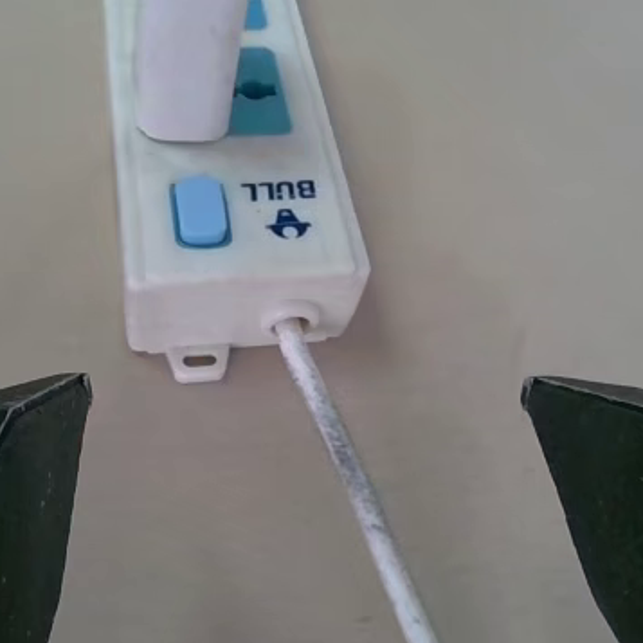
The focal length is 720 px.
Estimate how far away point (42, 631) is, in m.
0.078
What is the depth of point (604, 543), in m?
0.083
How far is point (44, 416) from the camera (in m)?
0.082
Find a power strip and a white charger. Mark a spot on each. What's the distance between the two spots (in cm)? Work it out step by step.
Power strip: at (245, 256), depth ≈ 16.1 cm
White charger: at (186, 27), depth ≈ 14.7 cm
Offset across the image ≈ 4.8 cm
Depth offset = 16.1 - 14.7 = 1.4 cm
Straight-line distance = √(offset across the image² + depth offset²) = √(4.8² + 1.4²) = 5.0 cm
